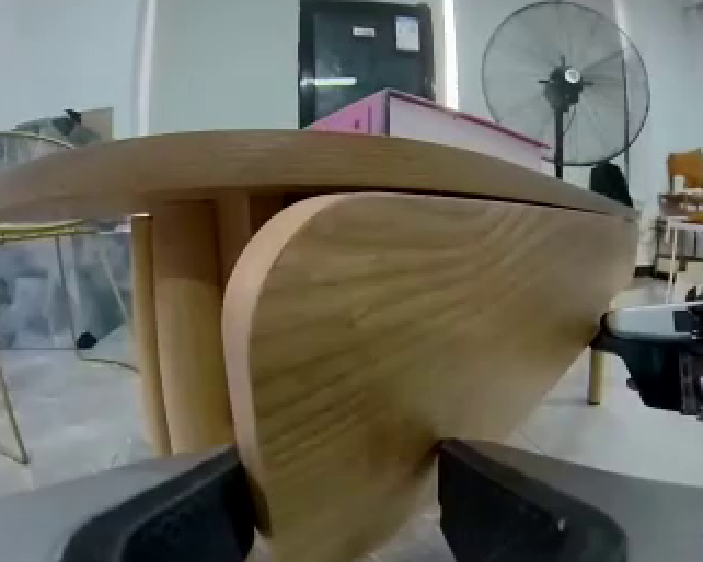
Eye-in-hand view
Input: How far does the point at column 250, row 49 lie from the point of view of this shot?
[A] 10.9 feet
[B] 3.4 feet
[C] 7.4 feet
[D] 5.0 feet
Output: [D] 5.0 feet
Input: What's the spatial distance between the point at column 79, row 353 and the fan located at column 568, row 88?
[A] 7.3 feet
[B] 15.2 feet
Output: [A] 7.3 feet
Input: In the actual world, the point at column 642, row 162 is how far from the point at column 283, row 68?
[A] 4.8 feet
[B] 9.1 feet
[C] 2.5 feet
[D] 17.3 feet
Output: [B] 9.1 feet
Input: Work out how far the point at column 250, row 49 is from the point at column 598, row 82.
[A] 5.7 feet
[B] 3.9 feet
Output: [A] 5.7 feet
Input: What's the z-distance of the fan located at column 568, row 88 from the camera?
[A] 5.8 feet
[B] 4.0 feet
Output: [B] 4.0 feet
